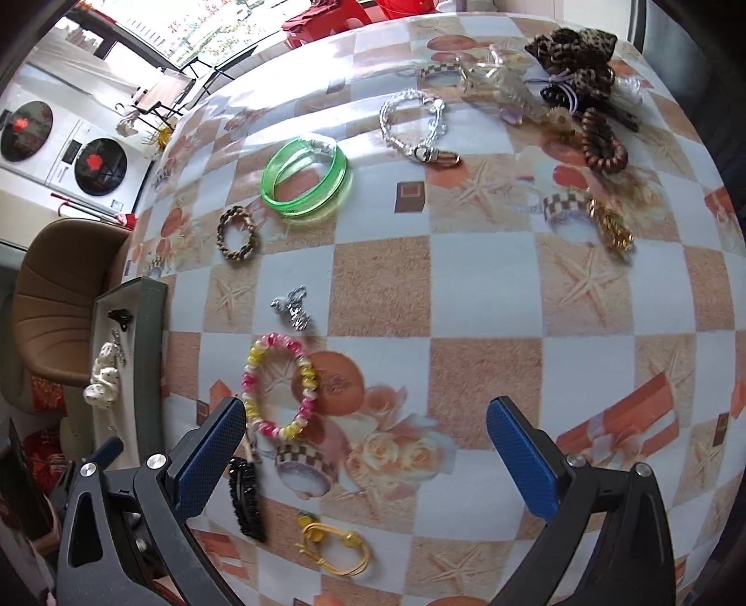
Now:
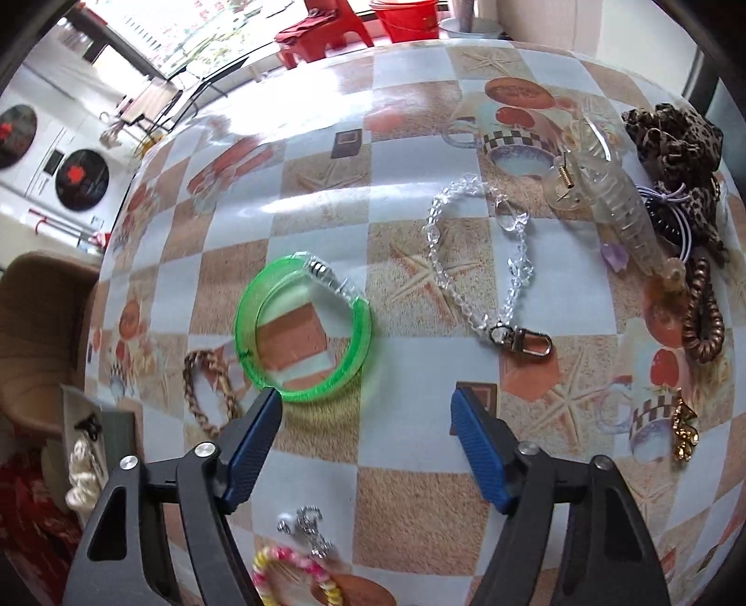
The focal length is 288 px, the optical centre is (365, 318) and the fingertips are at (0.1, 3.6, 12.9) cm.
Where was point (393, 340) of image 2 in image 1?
[359, 169]
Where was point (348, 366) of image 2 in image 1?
[329, 182]
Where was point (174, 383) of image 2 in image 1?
[208, 242]
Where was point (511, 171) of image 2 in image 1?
[438, 85]
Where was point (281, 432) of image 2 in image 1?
[285, 239]
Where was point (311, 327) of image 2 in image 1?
[310, 176]
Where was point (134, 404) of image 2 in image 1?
[168, 278]
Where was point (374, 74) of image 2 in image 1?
[355, 44]
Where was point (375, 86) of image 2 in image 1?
[355, 51]
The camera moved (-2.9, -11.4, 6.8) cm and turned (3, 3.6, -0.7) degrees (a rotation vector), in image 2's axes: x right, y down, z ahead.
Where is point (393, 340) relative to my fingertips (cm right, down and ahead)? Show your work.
Same point in image 1: (359, 169)
Lens distortion: too large to triangulate
Depth by eye ≈ 13.6 cm
Right of the camera = (x − centre x) × depth / focal length = (393 − 365) × 13.6 / 288 = 1.3 cm
Down from the camera = (y − centre y) × depth / focal length = (340 − 318) × 13.6 / 288 = 1.0 cm
From the fingertips = (right, down, depth) − fingertips = (1.3, 1.0, 13.6) − (0.1, 3.6, 12.9) = (1.2, -2.6, 0.7) cm
Would closing now pinch that exact spot? no
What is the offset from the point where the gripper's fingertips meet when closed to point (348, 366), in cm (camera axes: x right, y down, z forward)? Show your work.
Same point in image 1: (329, 182)
Lens distortion: too large to triangulate
Depth by eye ≈ 13.0 cm
Right of the camera = (x − centre x) × depth / focal length = (348 − 365) × 13.0 / 288 = -0.8 cm
Down from the camera = (y − centre y) × depth / focal length = (366 − 318) × 13.0 / 288 = 2.2 cm
From the fingertips = (right, down, depth) − fingertips = (-0.8, 2.2, 13.0) − (0.1, 3.6, 12.9) = (-0.9, -1.4, 0.1) cm
Would closing now pinch that exact spot? maybe
